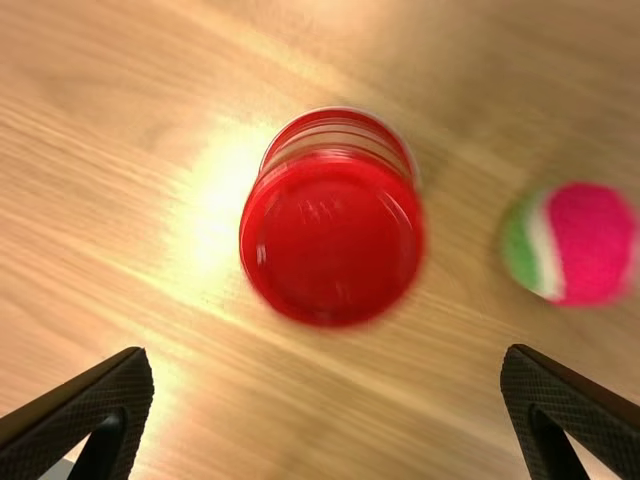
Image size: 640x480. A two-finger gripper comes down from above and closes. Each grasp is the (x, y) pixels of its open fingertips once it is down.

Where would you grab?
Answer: [[227, 216], [439, 233]]

